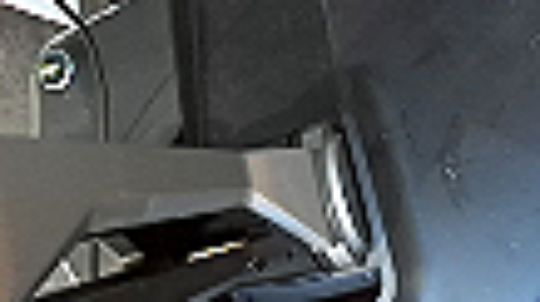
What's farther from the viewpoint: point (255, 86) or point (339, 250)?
Point (255, 86).
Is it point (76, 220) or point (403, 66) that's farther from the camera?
Point (403, 66).
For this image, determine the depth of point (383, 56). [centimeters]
~41.3 centimetres.
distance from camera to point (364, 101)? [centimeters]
~41.5 centimetres.
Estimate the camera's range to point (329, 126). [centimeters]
~36.6 centimetres.
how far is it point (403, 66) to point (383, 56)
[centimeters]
~2.3 centimetres.
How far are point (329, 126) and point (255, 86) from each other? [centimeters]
~16.4 centimetres.
